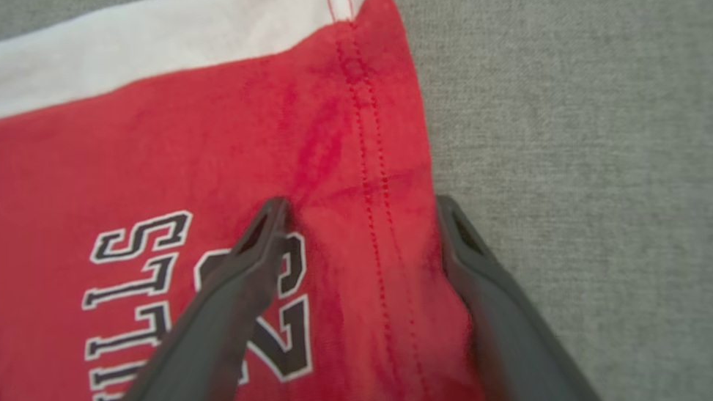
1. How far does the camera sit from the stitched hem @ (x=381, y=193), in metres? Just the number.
0.092
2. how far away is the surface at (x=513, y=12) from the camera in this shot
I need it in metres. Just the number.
0.106
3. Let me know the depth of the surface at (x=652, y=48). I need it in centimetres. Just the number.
9.9
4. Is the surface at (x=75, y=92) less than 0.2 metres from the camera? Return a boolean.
True
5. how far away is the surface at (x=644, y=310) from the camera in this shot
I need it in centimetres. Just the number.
8.8
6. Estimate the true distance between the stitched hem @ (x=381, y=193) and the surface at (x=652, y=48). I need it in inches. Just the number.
3.4
